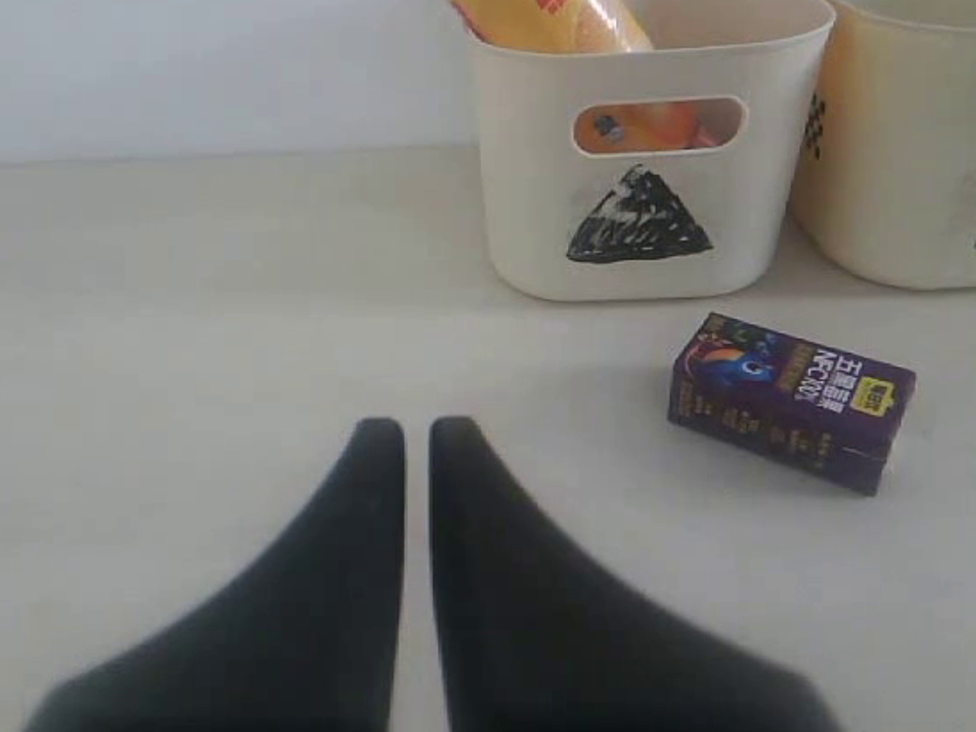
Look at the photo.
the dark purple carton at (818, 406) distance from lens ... 35.5 centimeters
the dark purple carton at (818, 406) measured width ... 5.6 centimeters
